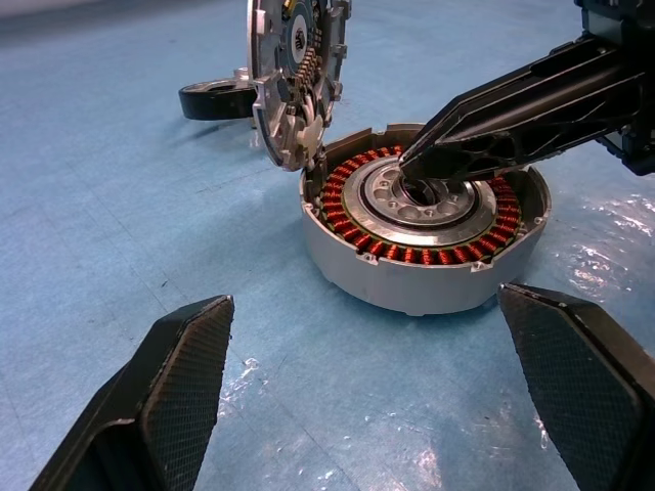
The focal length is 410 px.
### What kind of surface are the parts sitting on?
They're on a scuffed, slightly shiny blue surface.

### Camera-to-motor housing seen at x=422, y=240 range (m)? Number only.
0.14

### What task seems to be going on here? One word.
Disassembly

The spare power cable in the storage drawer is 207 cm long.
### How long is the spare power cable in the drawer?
207 cm

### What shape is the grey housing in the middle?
It's round, like a shallow open cylinder.

